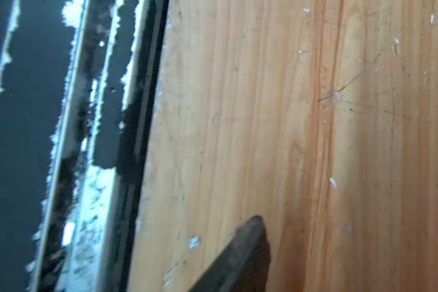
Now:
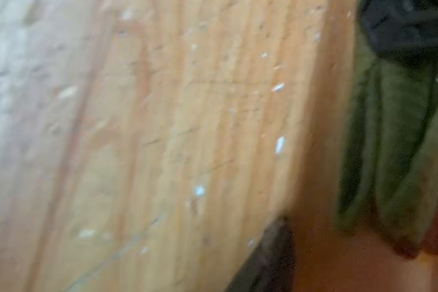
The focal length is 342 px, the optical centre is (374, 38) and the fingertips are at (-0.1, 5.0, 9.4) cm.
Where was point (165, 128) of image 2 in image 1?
[377, 6]
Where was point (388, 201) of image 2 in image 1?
out of view
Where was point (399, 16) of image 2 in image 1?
out of view
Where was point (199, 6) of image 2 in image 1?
out of view
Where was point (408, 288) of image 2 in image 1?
out of view
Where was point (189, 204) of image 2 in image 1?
[393, 47]
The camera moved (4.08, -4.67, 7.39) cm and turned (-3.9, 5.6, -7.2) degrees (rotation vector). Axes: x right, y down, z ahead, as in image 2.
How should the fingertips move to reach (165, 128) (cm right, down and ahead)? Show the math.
Match in image 1: (377, 6)
Lens distortion: small
Corrected for the turn = (377, 6) rotated by (3.9, -5.6, 7.2) degrees = (349, -19)
Parallax in x = 349 - 165 = 184 px
Pixels from centre = 349 - 374 = -25 px
Depth = (focal length * move right - pixels from centre * move ahead) / parallax = (342 * 4.08 - (-25) * 7.39) / 184 = (1395.36 - (-184.75)) / 184 = 1580.11 / 184 = 8.6 cm
Right of the camera ~ -5.3 cm
Down from the camera ~ 2.1 cm
From the fingertips = (right, down, depth) - fingertips = (-5.3, 2.1, 8.6) - (-0.1, 5.0, 9.4) = (-5.2, -2.9, -0.8) cm
Between the fingers? no
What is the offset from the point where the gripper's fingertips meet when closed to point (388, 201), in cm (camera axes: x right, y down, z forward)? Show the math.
Match in image 1: out of view, so can't triangulate
Depth by eye ~ 10.6 cm
Right of the camera ~ 0.4 cm
Down from the camera ~ 4.7 cm
From the fingertips = (right, down, depth) - fingertips = (0.4, 4.7, 10.6) - (-0.1, 5.0, 9.4) = (0.5, -0.3, 1.2) cm
Between the fingers? maybe
